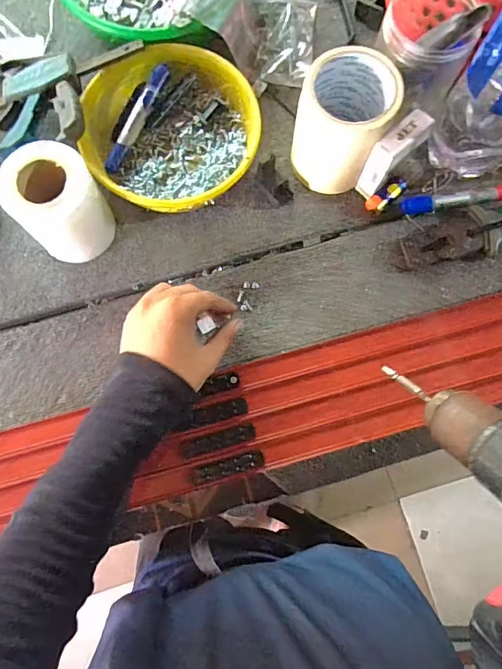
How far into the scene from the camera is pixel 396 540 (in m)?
1.457

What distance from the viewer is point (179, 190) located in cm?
51.1

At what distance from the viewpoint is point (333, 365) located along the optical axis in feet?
1.664

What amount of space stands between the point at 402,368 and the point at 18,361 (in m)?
0.418

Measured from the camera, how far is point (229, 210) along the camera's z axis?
538 mm

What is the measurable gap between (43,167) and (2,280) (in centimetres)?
14.9

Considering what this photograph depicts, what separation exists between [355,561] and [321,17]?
63.3 centimetres

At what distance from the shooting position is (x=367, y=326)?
20.36 inches

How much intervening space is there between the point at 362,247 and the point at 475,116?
19.4cm

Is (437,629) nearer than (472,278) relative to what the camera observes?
Yes

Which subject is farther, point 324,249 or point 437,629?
point 324,249

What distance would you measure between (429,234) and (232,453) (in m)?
0.329

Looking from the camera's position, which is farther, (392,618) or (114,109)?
(114,109)

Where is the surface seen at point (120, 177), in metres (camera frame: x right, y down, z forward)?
(-0.150, -0.181, 0.526)

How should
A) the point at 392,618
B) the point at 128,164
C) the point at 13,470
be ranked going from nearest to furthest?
the point at 392,618
the point at 13,470
the point at 128,164

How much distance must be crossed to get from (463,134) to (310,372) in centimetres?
32.3

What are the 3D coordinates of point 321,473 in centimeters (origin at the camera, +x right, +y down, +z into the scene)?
(7.6, 14.9, 49.3)

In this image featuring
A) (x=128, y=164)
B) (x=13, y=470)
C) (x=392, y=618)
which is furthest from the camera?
(x=128, y=164)

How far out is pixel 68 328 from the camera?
50.9 cm

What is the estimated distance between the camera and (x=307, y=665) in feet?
0.900

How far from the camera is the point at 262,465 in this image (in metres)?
0.478

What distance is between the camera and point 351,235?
1.761ft

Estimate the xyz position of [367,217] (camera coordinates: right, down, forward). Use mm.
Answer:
(138, -139, 547)
